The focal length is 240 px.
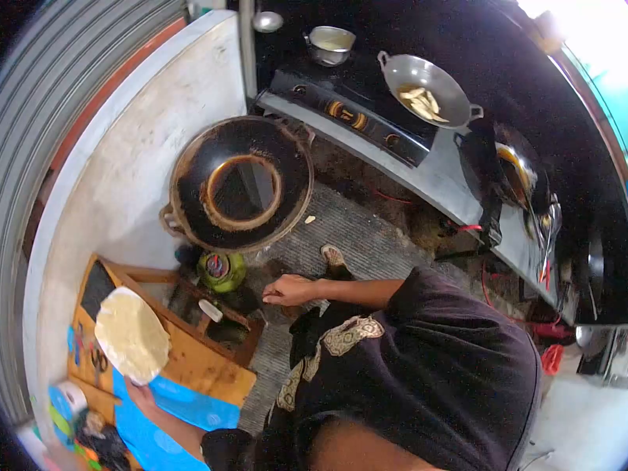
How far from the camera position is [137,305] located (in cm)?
45.5

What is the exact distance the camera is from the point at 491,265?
1489 mm

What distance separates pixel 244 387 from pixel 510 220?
134.2 cm

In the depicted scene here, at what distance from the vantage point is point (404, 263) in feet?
4.758

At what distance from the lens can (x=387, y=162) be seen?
34.66 inches

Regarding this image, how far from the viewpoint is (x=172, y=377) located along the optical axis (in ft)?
1.510

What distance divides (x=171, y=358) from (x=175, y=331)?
3.14 inches

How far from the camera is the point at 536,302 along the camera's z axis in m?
1.401

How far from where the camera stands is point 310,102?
0.834 meters

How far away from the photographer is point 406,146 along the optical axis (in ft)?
2.744

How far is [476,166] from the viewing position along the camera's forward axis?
3.144 ft

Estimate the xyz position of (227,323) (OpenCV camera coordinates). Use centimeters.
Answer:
(-42.4, 42.4, 106.8)

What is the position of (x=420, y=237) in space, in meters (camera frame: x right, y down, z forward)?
(0.720, 0.016, 1.522)

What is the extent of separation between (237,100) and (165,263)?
773 mm

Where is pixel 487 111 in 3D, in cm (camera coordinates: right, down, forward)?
(88.1, -64.8, 87.9)
